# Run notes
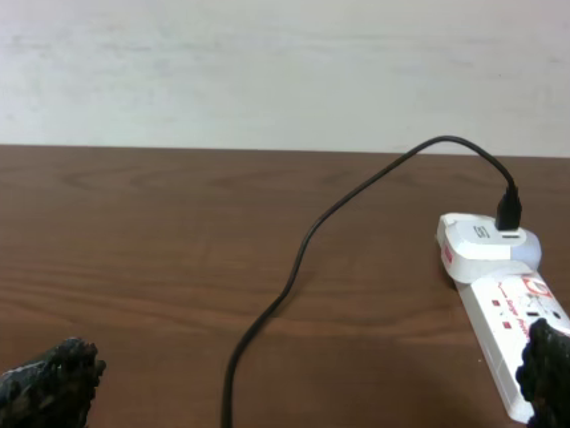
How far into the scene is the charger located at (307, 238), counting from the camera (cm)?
41.2
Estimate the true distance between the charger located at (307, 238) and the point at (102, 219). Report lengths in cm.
22.4
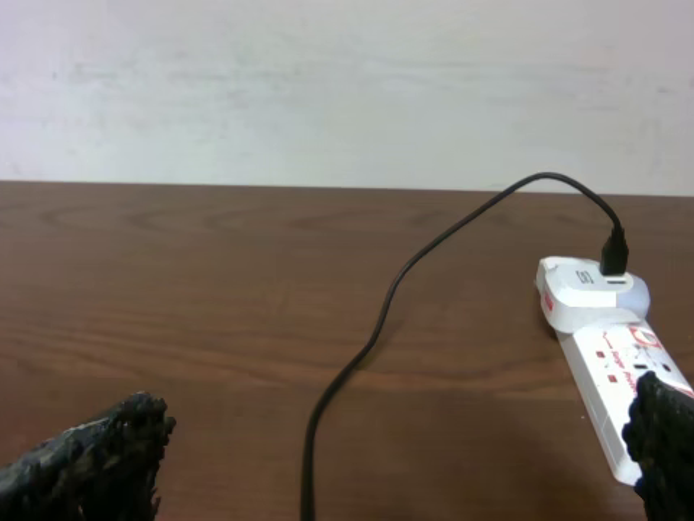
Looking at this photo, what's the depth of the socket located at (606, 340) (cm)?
30.9
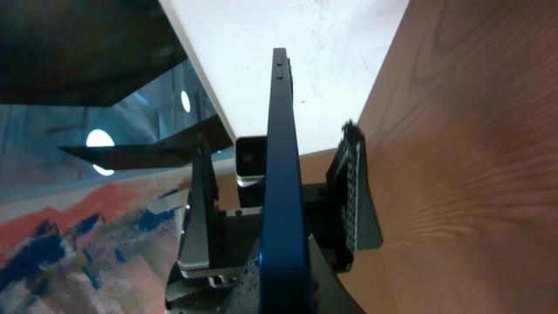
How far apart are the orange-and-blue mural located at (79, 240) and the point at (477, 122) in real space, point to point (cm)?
106.4
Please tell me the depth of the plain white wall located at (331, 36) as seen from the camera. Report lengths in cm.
47.9
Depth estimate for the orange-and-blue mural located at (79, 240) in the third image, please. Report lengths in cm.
88.1
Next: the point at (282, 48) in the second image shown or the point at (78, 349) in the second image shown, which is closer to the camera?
point at (78, 349) in the second image shown
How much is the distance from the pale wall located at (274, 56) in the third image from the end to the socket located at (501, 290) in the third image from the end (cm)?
39.5
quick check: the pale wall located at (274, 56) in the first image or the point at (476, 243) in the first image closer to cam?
point at (476, 243) in the first image
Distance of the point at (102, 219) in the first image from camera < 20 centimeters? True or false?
false
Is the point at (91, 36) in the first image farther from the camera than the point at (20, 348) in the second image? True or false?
true
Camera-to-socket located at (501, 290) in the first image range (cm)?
31.8
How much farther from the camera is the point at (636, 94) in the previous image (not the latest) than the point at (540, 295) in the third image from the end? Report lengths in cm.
20.4
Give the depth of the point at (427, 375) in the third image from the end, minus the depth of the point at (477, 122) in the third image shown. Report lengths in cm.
-6.1
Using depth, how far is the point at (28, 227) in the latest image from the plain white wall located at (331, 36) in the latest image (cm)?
108.0
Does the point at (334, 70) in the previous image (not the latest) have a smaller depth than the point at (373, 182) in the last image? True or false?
true
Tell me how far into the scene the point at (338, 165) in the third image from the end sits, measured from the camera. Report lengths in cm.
57.7
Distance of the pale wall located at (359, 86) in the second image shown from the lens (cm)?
55.6
